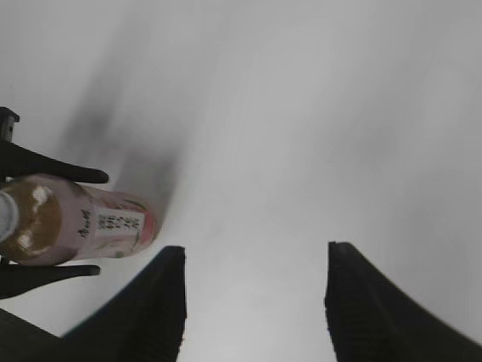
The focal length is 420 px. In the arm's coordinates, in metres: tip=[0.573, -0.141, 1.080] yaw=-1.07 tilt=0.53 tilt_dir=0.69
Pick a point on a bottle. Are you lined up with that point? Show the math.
Bottle: pixel (73, 223)
Where the gripper would land: (284, 241)
Offset right in the picture ≈ -0.139 m
Offset up in the picture ≈ 0.018 m
Picture right, in the arm's axes = (cos(yaw), sin(yaw)) = (cos(-1.07), sin(-1.07)) = (0.480, -0.877)
Picture up, in the arm's axes = (-sin(yaw), cos(yaw)) = (0.877, 0.480)
Move = offset right · picture right + offset up · picture up = -0.139 · (0.480, -0.877) + 0.018 · (0.877, 0.480) = (-0.051, 0.131) m
New position = tip + move = (0.573, -0.141) + (-0.051, 0.131) = (0.522, -0.010) m
Length of the move = √((-0.051)² + 0.131²) = 0.141 m
Lined up (within 0.02 m)? 0.141 ≥ 0.02, so no
